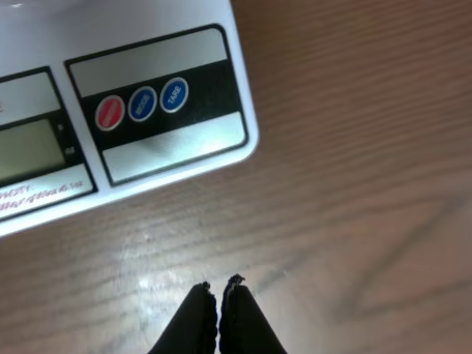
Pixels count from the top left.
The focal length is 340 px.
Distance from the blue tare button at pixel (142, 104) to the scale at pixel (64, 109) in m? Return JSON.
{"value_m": 0.031}
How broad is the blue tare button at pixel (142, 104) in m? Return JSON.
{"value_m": 0.011}
